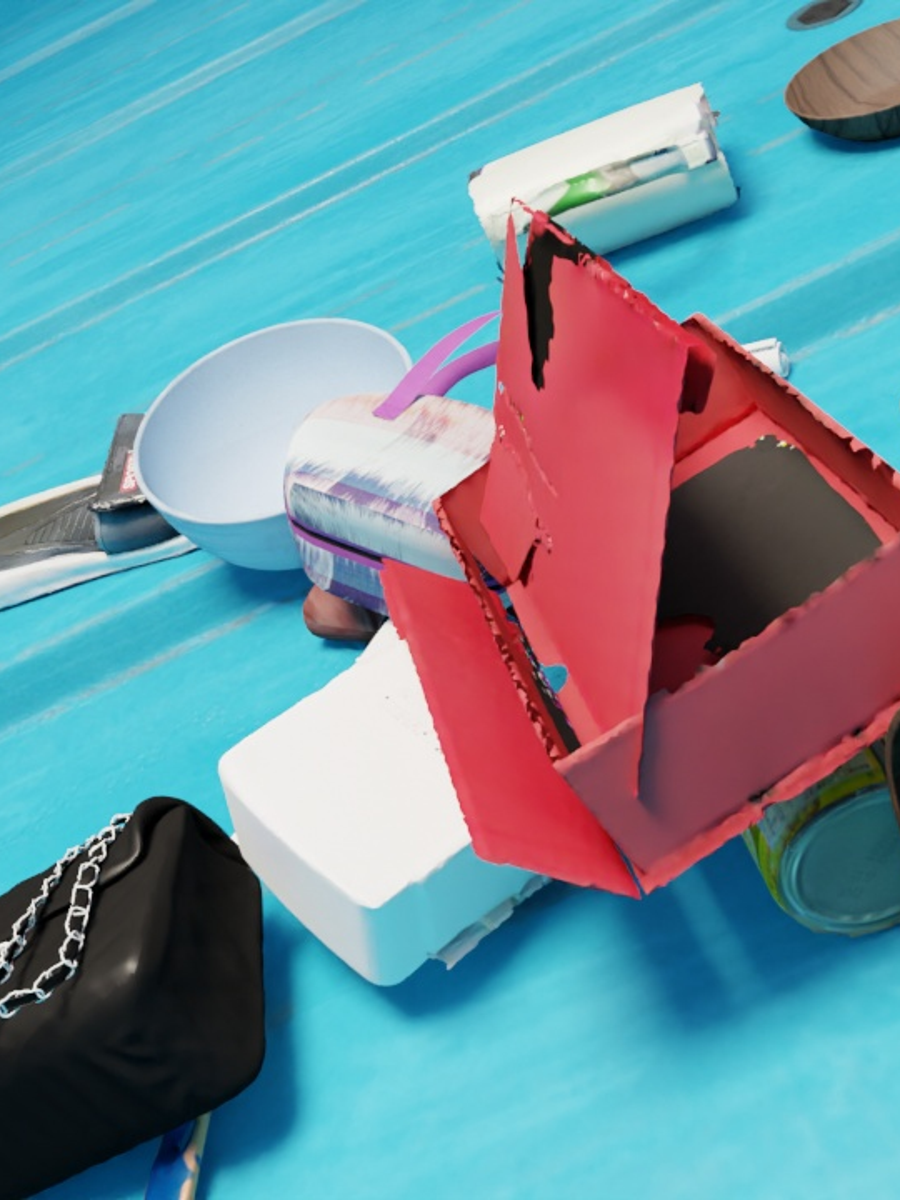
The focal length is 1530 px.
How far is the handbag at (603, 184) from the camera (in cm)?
87.4
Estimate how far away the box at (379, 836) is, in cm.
56.6
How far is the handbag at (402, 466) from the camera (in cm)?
69.4
